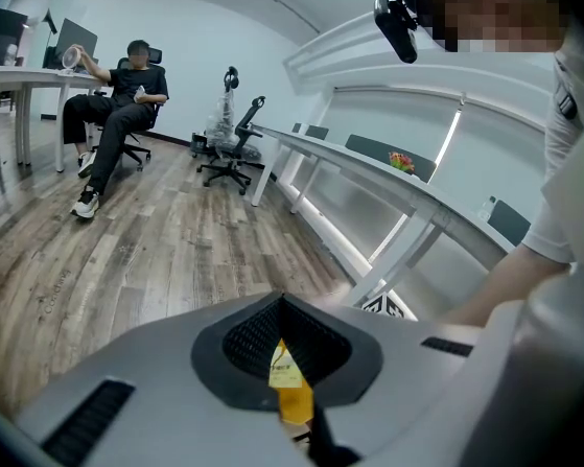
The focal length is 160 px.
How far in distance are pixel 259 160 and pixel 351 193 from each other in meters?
1.03

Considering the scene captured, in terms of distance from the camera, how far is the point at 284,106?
7.670ft

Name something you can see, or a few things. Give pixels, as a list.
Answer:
- orange can [295, 404]
- seated person [121, 110]

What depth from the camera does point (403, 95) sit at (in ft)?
3.44

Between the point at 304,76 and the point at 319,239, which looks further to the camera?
the point at 304,76

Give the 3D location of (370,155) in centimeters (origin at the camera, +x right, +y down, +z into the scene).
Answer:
(62.3, -59.9, 108.1)

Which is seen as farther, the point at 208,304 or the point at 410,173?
the point at 410,173

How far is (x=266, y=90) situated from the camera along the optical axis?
6.755ft

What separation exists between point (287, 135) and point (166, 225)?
1.02 meters

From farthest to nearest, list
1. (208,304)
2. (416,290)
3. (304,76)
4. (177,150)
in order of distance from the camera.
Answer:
(304,76), (177,150), (416,290), (208,304)

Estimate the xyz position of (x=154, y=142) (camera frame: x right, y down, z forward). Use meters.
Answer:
(-2.123, -1.359, 1.676)

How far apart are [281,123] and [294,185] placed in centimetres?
125.1

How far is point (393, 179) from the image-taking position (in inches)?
18.19

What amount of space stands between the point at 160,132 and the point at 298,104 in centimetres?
244.4

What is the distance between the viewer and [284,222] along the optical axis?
1.53 meters

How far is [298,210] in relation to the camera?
196.2cm

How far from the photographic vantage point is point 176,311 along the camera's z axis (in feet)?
1.60

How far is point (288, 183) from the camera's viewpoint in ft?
8.56
